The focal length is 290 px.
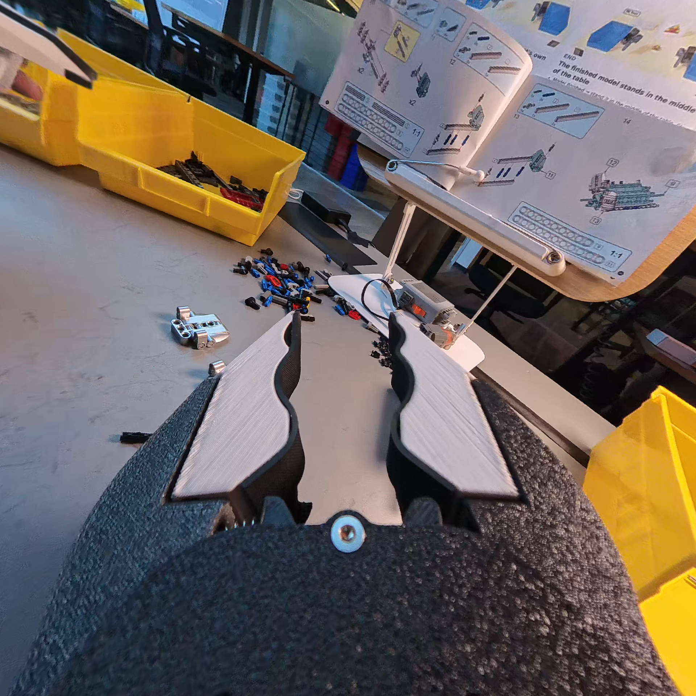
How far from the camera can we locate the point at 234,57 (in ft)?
9.616

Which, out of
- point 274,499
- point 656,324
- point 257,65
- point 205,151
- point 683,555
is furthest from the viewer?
point 257,65

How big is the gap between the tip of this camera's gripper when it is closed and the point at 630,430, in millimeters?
337

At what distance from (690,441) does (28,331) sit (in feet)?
1.939

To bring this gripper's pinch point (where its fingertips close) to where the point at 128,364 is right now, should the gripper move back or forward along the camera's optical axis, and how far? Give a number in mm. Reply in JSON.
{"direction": "forward", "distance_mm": 48}

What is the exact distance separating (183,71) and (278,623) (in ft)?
12.321

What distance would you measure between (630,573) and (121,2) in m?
5.879

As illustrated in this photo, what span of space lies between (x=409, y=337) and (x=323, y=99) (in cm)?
34.7

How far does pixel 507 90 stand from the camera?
0.912 ft

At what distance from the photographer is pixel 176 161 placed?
0.486m

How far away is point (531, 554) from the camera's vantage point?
0.053 meters

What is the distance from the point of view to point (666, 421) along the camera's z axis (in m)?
0.244

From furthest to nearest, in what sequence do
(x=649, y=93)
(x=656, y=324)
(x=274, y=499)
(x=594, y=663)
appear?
1. (x=656, y=324)
2. (x=649, y=93)
3. (x=274, y=499)
4. (x=594, y=663)

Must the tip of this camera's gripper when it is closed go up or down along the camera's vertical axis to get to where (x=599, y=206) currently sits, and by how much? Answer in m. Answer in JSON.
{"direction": "up", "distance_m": 0.113}

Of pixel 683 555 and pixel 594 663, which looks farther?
pixel 683 555

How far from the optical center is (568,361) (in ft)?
5.566

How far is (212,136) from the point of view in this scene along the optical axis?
54.1 cm

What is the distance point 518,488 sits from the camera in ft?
0.209

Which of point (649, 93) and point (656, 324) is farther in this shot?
point (656, 324)

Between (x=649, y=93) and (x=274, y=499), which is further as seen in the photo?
(x=649, y=93)

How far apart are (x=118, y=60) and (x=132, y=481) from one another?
74.9 cm

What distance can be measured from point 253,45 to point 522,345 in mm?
6226

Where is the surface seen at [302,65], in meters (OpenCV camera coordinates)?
(-0.709, -4.375, 4.515)

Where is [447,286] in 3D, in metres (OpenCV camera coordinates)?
(1.026, -0.630, 3.011)

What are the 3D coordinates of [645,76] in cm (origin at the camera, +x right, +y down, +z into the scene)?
(25.8, -23.6, 25.3)

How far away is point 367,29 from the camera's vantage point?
0.966 ft

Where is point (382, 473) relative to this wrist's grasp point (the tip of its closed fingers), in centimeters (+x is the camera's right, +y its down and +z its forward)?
(2.6, 10.8, 6.5)
